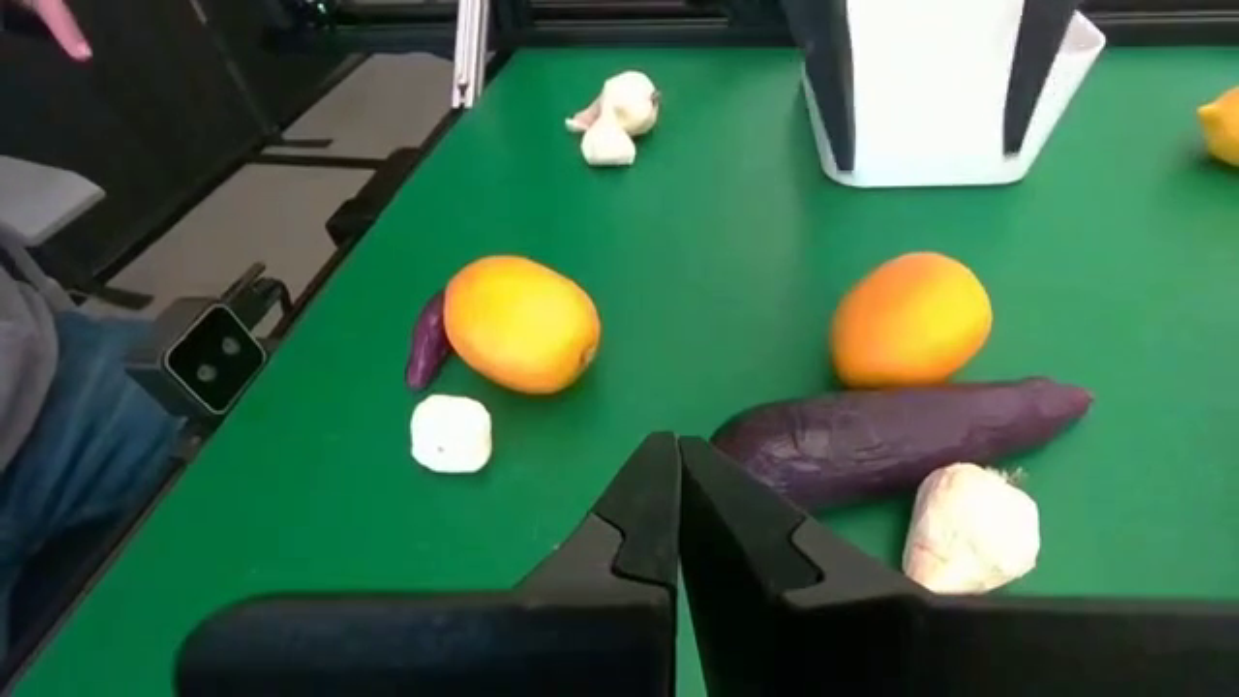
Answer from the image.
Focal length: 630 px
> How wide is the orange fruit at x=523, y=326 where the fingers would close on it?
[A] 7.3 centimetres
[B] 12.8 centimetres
A
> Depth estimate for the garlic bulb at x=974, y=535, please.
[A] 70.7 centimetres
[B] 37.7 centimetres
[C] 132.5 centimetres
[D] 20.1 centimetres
D
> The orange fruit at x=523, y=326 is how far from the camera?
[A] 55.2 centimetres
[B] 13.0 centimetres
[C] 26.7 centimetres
C
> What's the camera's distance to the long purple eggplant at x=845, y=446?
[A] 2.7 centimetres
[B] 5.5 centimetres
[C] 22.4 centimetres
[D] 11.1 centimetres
C
